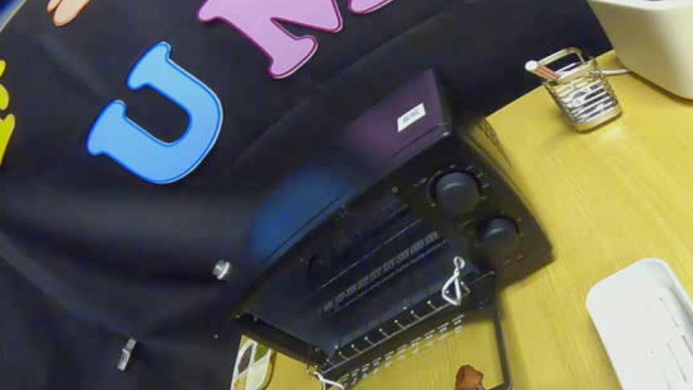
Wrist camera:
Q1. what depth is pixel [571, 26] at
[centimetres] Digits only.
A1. 72.0

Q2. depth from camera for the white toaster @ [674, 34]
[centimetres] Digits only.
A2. 31.3

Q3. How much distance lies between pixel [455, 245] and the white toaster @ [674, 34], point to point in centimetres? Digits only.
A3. 35.3

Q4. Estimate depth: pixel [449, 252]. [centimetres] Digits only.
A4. 45.2

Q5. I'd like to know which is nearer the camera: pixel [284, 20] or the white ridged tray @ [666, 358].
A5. white ridged tray @ [666, 358]

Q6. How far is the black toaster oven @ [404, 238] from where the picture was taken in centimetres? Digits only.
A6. 50.7

